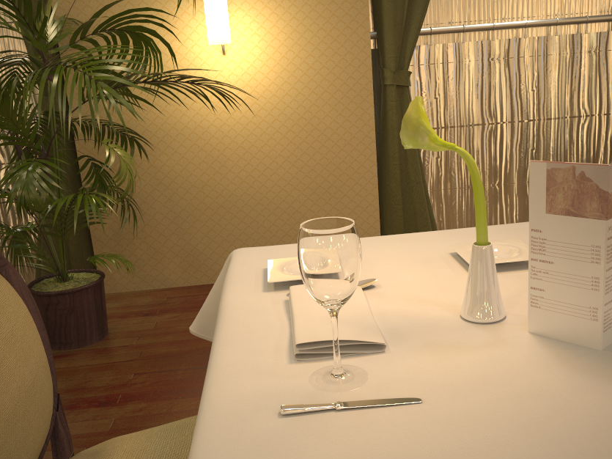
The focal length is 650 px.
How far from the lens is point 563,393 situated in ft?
2.73

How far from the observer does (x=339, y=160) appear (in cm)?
368

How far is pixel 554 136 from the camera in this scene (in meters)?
3.90

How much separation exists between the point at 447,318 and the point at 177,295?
2.73 meters

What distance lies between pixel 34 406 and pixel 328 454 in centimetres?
70

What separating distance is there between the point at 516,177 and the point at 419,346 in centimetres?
318

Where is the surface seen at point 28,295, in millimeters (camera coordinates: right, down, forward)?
(-545, 129, 1290)

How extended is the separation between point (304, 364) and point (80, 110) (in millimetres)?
1732

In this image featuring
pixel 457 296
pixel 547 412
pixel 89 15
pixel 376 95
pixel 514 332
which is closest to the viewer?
pixel 547 412

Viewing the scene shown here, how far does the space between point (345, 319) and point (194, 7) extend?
2.77m

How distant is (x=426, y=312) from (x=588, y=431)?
0.42 metres

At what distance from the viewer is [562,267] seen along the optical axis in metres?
0.96

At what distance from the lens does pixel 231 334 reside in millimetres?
1105

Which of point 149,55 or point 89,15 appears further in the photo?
point 89,15

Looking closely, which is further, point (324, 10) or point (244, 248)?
point (324, 10)

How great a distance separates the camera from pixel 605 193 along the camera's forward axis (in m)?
0.89

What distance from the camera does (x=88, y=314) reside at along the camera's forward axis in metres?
3.03

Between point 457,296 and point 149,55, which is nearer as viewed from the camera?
point 457,296

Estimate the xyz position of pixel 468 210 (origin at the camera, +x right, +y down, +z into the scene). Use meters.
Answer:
(1.00, -0.12, 3.98)

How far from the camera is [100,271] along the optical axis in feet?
10.5

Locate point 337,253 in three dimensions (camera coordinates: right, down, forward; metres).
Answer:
(0.04, 0.03, 0.84)

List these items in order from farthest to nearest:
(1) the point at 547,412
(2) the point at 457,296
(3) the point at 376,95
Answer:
(3) the point at 376,95
(2) the point at 457,296
(1) the point at 547,412

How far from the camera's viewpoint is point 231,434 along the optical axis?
80 cm
